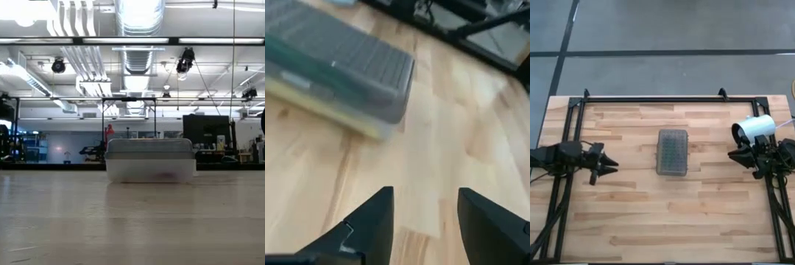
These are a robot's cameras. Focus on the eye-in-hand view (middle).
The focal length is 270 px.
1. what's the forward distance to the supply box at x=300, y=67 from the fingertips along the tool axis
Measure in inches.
Only counting the approach direction, the supply box at x=300, y=67 is forward of the fingertip plane by 6.1 inches.
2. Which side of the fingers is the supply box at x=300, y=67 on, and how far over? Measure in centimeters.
Compared with the fingertips, the supply box at x=300, y=67 sits off to the side by 10.3 centimeters to the left.
